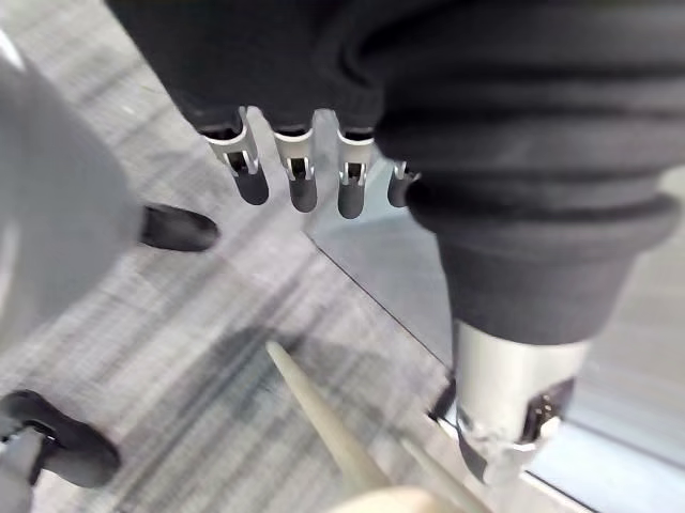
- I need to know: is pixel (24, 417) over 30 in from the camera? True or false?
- false
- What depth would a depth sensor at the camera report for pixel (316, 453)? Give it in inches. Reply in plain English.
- Around 25 in.
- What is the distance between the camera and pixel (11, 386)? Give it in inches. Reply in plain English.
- Estimated at 18 in.
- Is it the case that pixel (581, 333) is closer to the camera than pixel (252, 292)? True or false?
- true
